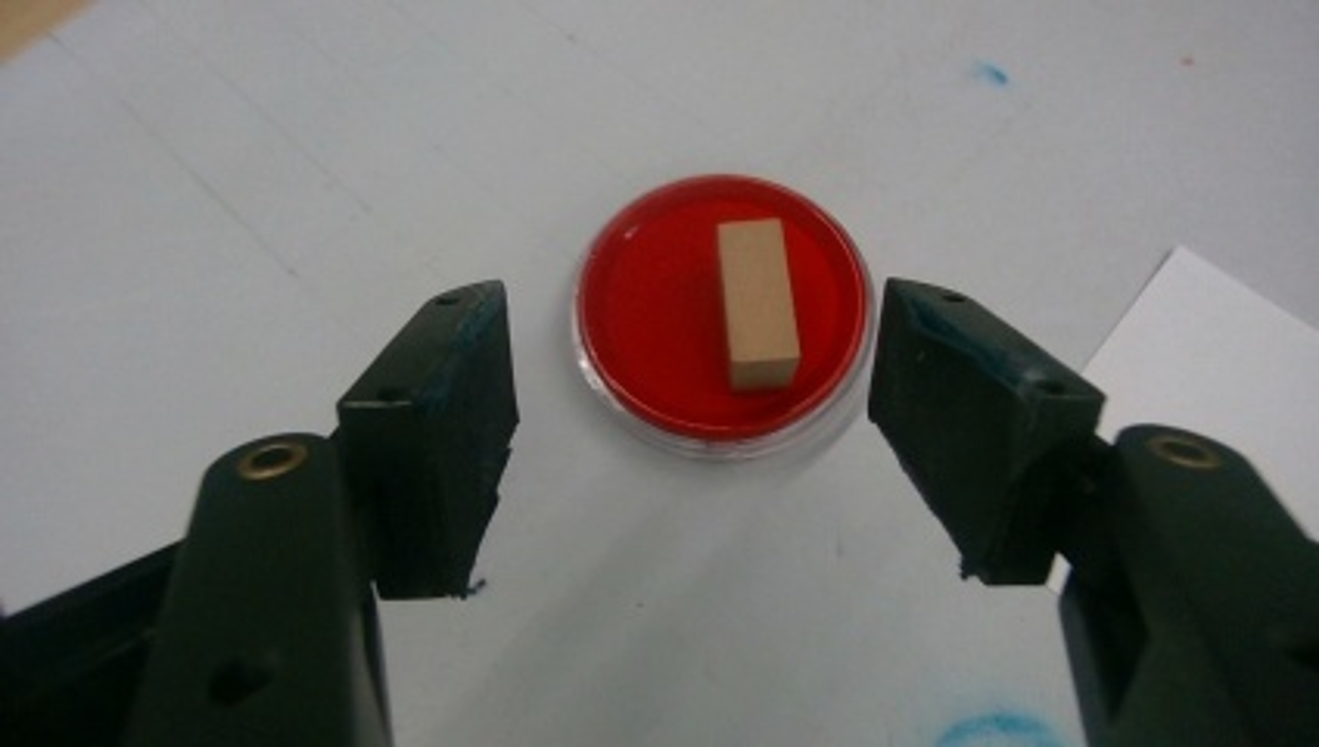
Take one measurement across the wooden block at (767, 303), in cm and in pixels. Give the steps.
Physical size ~ 1.4 cm
Edge pixels: (726, 307), (791, 302)
Apparent size = sqrt((791 - 726)**2 + (307 - 302)**2) = 65 px
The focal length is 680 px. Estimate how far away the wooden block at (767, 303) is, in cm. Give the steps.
Depth = focal length * physical size / apparent size = 680 * 1.4 / 65 = 14.6 cm
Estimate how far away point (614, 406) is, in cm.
17.4
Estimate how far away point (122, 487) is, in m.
0.186
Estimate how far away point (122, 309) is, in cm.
20.6
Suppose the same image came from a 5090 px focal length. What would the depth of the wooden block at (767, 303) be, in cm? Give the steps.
Depth = focal length * physical size / apparent size = 5090 * 1.4 / 65 = 109.6 cm
